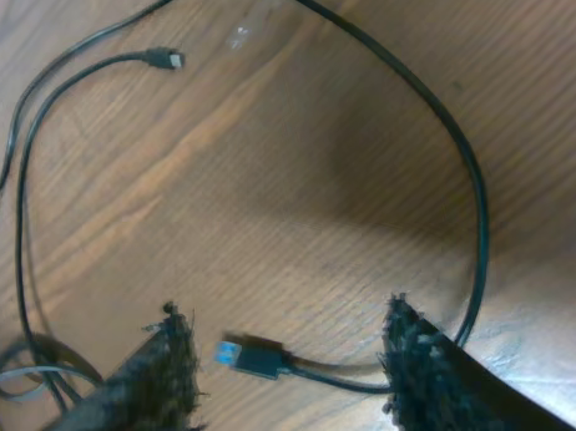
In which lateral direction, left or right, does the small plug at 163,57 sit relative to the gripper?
Left
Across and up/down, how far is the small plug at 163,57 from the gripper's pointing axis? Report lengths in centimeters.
Left: 8.0cm, up: 4.8cm
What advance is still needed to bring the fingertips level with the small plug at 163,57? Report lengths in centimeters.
22.2cm
